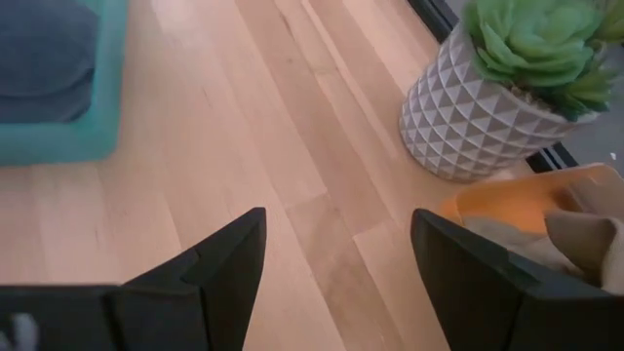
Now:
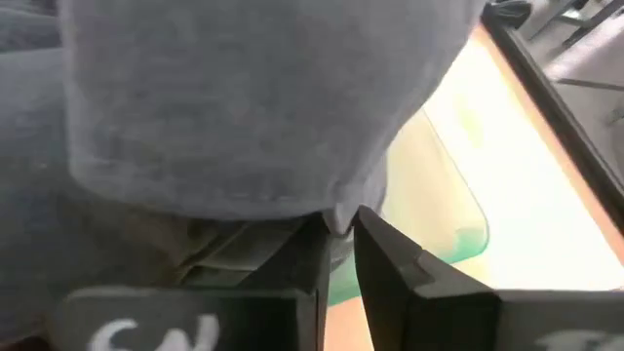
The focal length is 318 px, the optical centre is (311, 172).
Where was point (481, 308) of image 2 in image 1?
on the gripper
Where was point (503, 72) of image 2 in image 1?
out of view
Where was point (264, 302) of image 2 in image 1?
on the gripper
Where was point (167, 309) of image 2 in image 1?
on the gripper
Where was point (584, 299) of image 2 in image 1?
on the gripper
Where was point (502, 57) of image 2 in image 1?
out of view
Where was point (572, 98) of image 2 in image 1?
out of view
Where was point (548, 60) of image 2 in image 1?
out of view
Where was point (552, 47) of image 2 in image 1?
out of view
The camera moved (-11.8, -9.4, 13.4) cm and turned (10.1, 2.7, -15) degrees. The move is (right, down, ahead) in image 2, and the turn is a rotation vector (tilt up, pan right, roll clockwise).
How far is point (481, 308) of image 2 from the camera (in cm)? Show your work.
Same point in image 1: it moves with the camera, so can't triangulate
Depth ≈ 4.0 cm
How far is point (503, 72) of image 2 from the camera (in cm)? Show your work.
Same point in image 1: out of view, so can't triangulate
Depth ≈ 41.8 cm
